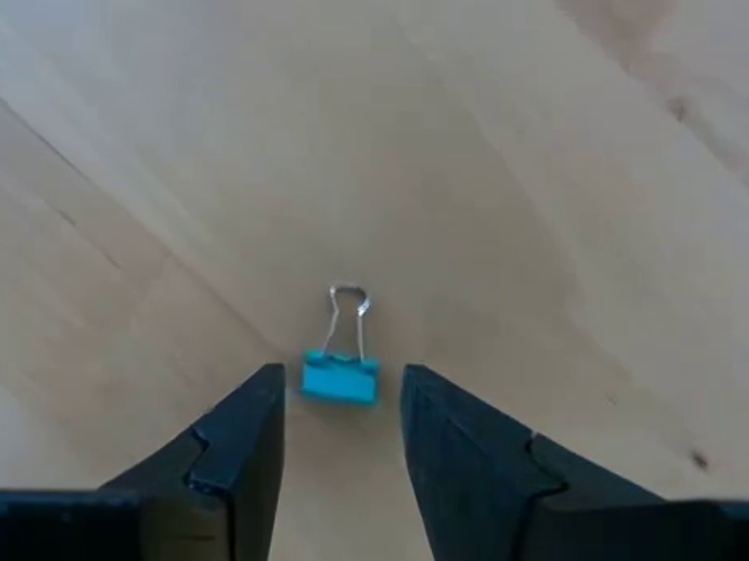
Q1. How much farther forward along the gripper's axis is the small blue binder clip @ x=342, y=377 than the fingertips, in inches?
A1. The small blue binder clip @ x=342, y=377: 0.3 inches.

